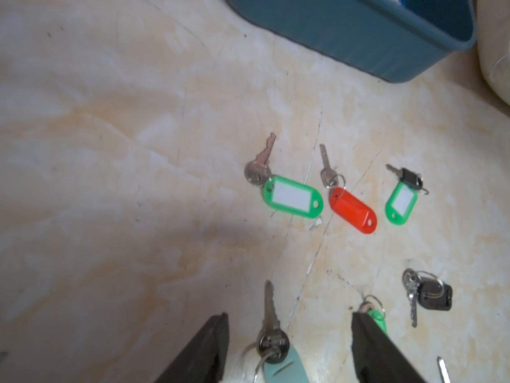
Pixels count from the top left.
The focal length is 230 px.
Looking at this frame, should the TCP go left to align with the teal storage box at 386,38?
no

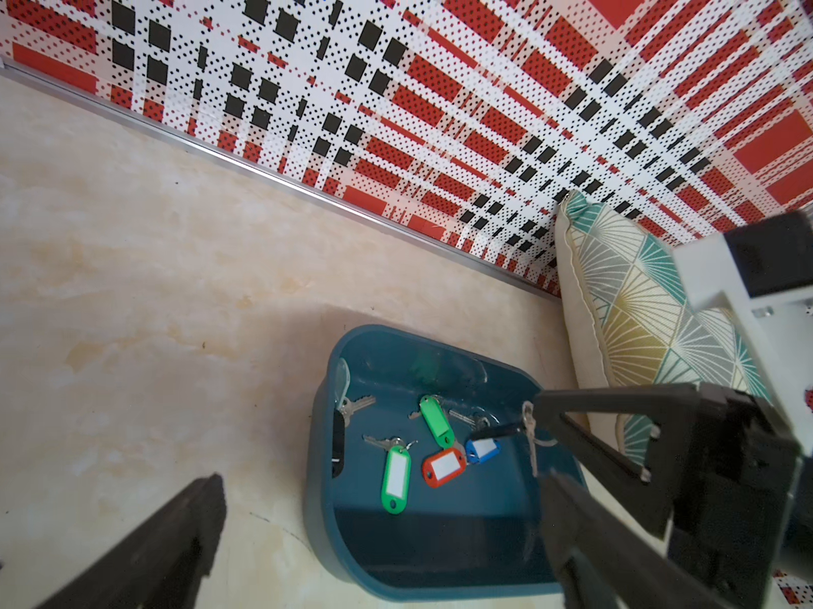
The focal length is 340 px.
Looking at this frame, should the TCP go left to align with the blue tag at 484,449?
no

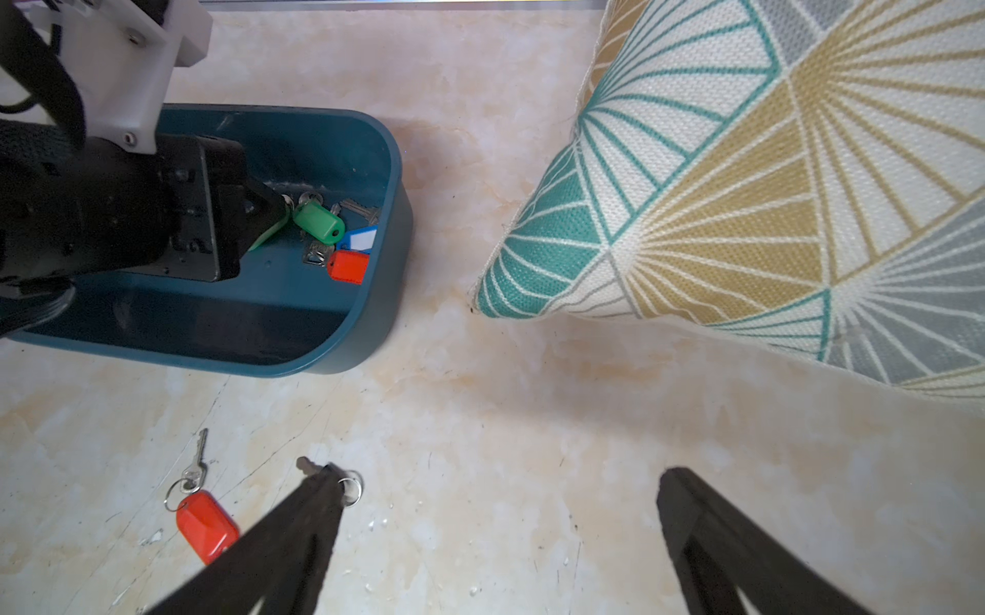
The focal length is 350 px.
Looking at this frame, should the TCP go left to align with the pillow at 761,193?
no

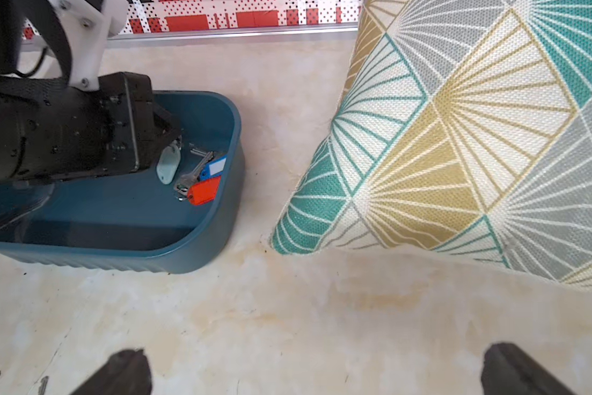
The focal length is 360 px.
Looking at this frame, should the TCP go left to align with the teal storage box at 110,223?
yes

